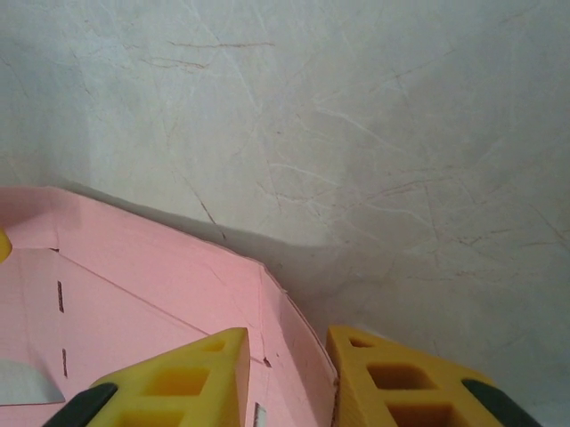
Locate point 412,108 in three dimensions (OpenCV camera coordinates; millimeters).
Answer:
(33, -26, 86)

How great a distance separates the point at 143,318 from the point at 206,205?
0.220 feet

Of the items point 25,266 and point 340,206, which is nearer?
point 340,206

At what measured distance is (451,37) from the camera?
3.12 inches

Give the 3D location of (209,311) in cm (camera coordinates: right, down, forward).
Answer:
(-2.7, 3.7, 13.3)

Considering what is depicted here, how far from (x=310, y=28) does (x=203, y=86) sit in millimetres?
44

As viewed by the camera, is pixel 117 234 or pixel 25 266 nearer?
pixel 117 234

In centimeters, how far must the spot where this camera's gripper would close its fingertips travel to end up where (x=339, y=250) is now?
3.1

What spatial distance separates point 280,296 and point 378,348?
0.04 m

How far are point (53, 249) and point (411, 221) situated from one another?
0.641 ft

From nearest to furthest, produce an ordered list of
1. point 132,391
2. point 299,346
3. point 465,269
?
point 132,391
point 465,269
point 299,346

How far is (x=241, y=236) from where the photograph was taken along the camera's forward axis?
4.83 inches

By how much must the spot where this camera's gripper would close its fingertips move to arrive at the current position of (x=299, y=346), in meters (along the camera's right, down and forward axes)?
(0.004, 0.005, 0.014)

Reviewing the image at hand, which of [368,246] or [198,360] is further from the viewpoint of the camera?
[368,246]

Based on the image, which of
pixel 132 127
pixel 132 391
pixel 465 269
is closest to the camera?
pixel 132 391

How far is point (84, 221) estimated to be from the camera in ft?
0.57

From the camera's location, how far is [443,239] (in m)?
0.09

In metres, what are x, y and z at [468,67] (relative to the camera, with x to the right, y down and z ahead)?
(0.042, -0.033, 0.078)

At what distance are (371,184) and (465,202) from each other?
2.3cm

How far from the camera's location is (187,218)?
137 millimetres

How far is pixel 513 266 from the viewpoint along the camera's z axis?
0.08 meters

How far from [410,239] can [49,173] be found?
196 mm

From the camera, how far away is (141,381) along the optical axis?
2.55 inches

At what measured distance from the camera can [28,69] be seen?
0.626ft

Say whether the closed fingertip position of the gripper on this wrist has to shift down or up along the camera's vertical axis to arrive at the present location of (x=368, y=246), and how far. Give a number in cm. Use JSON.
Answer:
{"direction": "up", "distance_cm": 2.6}

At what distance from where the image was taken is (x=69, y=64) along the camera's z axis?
0.551 ft

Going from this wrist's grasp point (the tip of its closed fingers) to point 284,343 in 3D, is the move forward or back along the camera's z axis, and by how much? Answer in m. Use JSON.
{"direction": "forward", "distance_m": 0.019}
